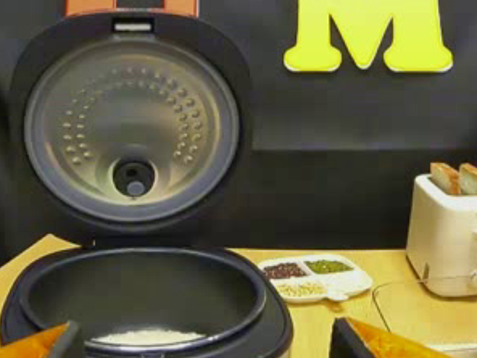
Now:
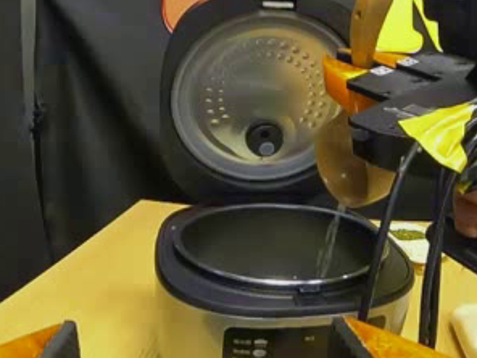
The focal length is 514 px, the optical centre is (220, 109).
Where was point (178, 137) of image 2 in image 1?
[39, 176]
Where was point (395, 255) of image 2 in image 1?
[273, 308]
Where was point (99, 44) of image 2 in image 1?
[0, 70]
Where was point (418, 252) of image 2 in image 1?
[331, 286]
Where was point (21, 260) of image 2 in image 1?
out of view
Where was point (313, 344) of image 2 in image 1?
out of view
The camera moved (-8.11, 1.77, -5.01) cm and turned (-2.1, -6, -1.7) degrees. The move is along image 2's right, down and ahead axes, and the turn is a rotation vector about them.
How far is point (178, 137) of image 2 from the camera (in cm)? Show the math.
Match in image 1: (39, 176)
Lens distortion: too large to triangulate
Depth ≈ 52.0 cm
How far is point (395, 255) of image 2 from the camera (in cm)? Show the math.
Match in image 1: (273, 308)
Lens distortion: too large to triangulate
Depth ≈ 42.1 cm
